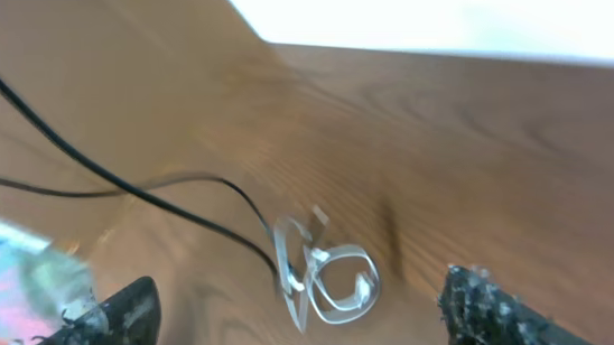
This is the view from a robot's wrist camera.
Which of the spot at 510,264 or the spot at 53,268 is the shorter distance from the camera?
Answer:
spot at 510,264
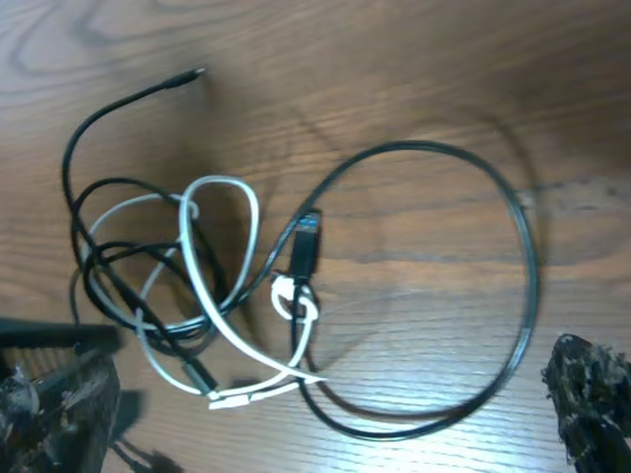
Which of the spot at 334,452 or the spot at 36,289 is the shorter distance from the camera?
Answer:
spot at 334,452
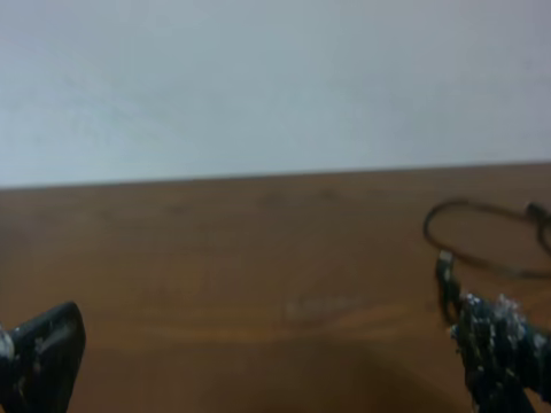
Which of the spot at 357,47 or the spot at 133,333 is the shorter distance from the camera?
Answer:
spot at 133,333
